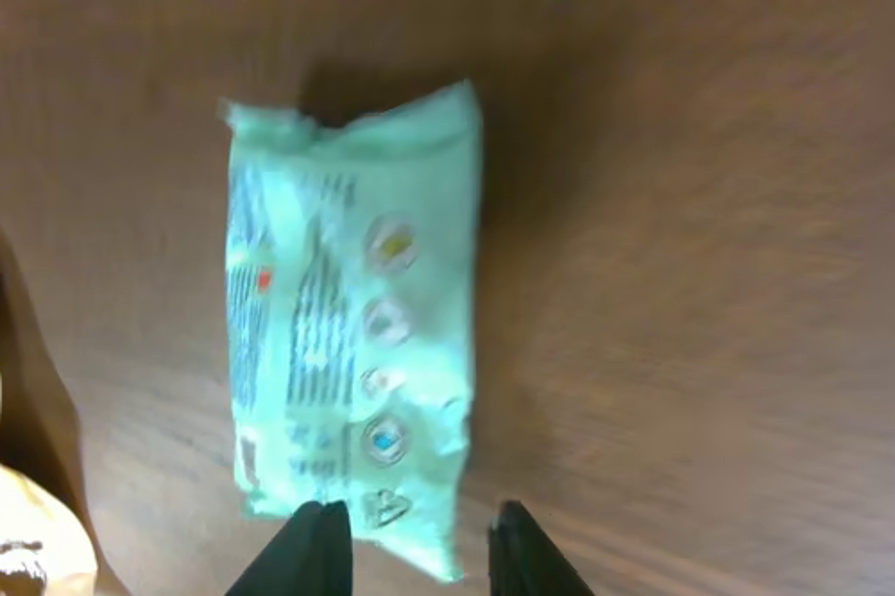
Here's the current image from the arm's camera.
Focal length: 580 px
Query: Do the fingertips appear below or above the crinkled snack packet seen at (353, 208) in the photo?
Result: below
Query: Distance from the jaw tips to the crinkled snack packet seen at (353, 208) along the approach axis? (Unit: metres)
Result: 0.059 metres
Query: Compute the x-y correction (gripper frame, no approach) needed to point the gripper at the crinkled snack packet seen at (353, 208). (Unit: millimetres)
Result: 11 millimetres left; 39 millimetres up
